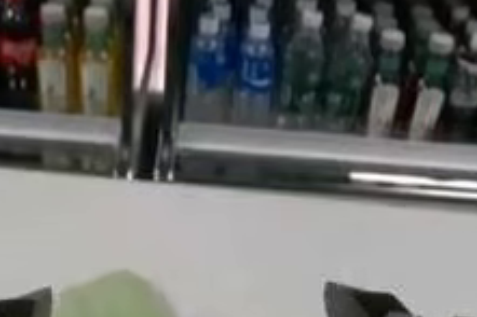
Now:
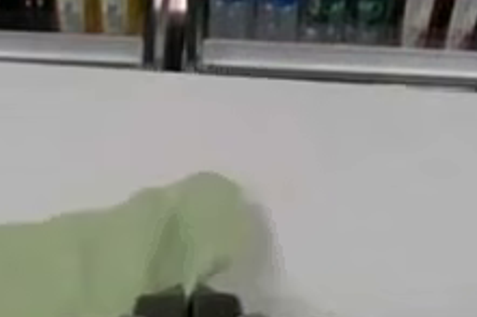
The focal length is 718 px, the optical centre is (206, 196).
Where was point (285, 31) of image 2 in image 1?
[258, 118]
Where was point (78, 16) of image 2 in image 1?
[60, 96]
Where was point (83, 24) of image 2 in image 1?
[63, 104]
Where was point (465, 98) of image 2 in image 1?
[406, 207]
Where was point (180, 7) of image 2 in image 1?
[158, 89]
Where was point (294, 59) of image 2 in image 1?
[265, 145]
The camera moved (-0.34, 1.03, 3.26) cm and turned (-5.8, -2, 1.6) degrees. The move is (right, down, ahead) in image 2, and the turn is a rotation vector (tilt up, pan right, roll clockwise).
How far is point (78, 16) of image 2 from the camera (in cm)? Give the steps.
Same point in image 1: (60, 96)
Lens distortion: small
Without the rotation = (60, 96) rotated by (5.8, 2, -1.6) degrees = (80, 25)
Parallax in y = 25 - 16 = 9 px, too small to triangulate
Depth ≈ 114.6 cm
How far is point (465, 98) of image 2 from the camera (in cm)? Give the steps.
Same point in image 1: (406, 207)
Lens distortion: small
Without the rotation = (406, 207) rotated by (5.8, 2, -1.6) degrees = (433, 128)
Parallax in x = 433 - 465 = -32 px
Pixels from centre = 433 - 206 = 227 px
Depth = (focal length × move right - pixels from centre × move ahead) / parallax = (718 × (-0.34) - 227 × 3.26) / (-32) = (-244.12 - 740.02) / (-32) = -984.14 / (-32) = 30.8 cm
